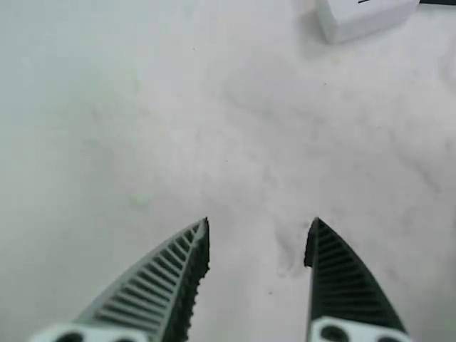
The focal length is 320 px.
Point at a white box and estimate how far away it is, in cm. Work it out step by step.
Position in the image: (363, 14)
Opposite edges: (319, 21), (403, 21)
Size in the image = 403 - 319 = 84 px
Physical size ≈ 4.6 cm
Distance from the camera = focal length · physical size / size in the image = 320 · 4.6 / 84 = 17.5 cm
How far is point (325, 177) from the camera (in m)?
0.174
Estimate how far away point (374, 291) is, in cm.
8.9
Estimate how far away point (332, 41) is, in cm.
18.4
